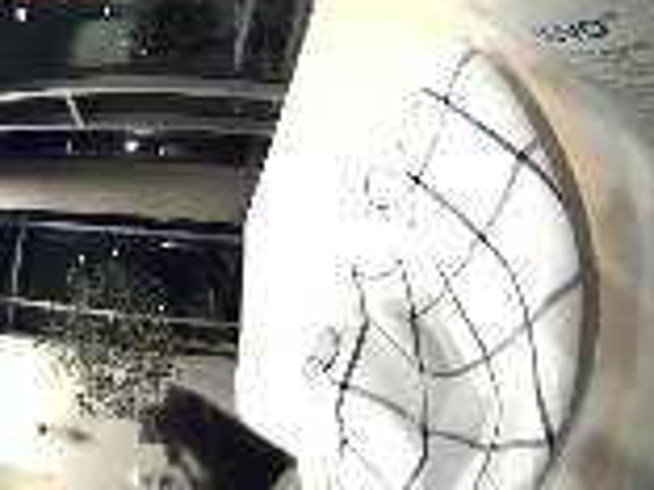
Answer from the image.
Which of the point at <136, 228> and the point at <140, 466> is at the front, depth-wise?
The point at <140, 466>.
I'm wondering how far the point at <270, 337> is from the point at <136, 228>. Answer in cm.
306 centimetres.
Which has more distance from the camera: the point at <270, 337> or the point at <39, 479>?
The point at <39, 479>.
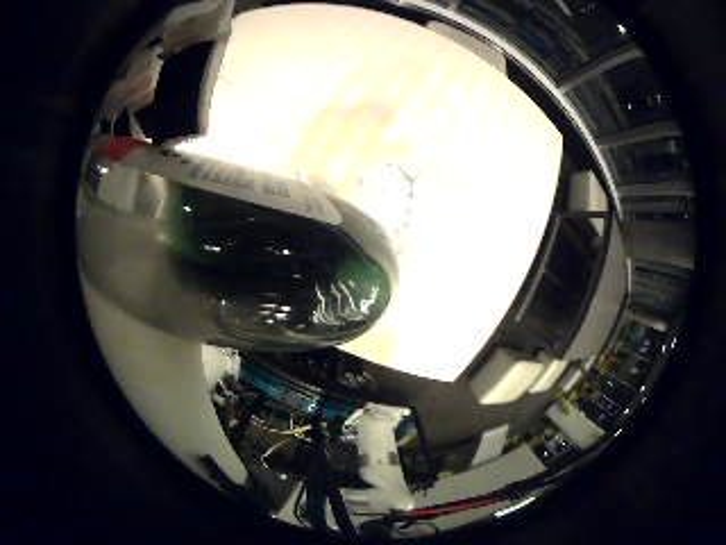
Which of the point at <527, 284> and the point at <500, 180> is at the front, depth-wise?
The point at <500, 180>.
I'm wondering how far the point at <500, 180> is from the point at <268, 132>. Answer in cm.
58 centimetres.
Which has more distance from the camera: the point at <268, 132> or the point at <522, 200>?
The point at <522, 200>.
